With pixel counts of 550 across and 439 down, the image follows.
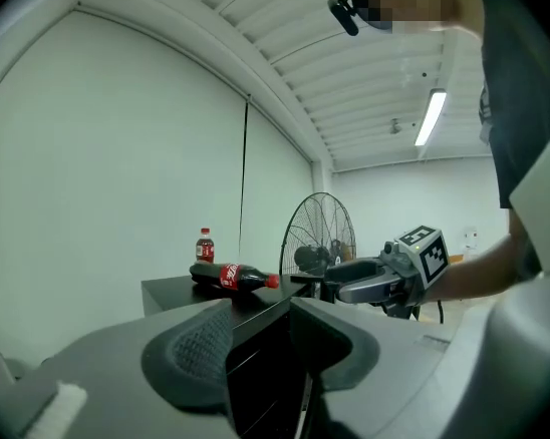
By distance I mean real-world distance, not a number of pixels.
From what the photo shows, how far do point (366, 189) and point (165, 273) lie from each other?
11.479 ft

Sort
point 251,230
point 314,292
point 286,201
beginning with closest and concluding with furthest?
point 314,292
point 251,230
point 286,201

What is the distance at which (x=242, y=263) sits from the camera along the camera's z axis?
1.13 meters

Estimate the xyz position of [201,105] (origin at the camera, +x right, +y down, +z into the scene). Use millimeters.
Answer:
(-511, -824, 866)

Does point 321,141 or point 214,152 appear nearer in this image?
point 214,152

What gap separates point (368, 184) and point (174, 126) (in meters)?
3.38

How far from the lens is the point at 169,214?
69.6cm

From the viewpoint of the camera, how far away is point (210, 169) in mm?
937

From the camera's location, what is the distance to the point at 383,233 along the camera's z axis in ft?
8.76

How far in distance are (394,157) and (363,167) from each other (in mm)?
670

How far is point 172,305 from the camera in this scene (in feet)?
0.70

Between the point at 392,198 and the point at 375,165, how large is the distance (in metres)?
0.75

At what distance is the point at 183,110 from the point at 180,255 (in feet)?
2.97

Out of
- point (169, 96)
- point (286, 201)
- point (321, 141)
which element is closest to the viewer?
point (169, 96)

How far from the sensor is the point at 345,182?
318.2 cm

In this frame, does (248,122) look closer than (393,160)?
Yes

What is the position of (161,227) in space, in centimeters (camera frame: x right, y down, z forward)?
(-58.0, 3.5, 65.4)

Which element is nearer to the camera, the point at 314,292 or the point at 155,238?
the point at 314,292

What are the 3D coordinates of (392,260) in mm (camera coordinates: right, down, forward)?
(200, 67, 219)

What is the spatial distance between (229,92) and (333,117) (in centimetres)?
156.2

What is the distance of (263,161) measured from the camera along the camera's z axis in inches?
57.38

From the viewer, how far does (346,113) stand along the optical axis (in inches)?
72.16

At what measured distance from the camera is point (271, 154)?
1593 mm
